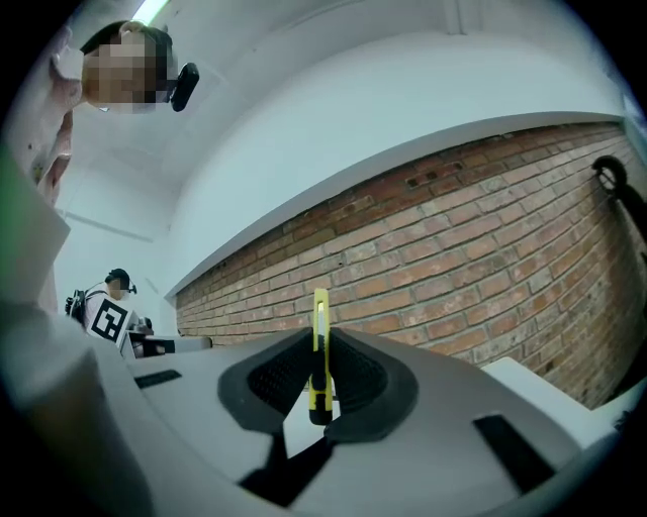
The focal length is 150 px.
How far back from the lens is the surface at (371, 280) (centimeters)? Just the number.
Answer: 46.3
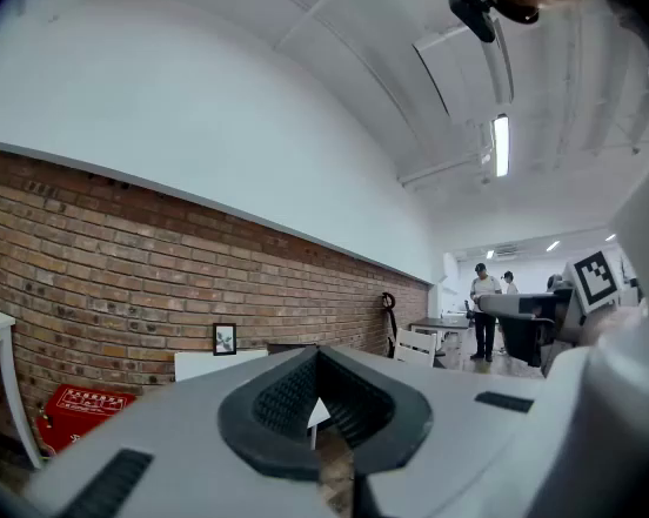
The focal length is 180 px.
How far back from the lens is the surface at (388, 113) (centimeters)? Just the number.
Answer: 169.0
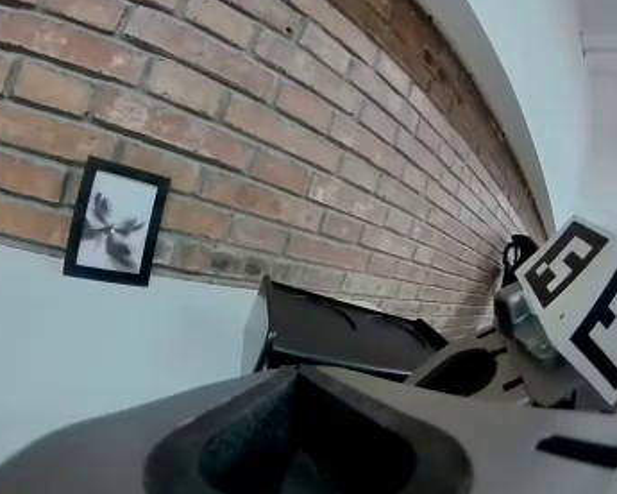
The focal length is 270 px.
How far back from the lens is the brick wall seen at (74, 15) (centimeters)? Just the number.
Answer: 19.5
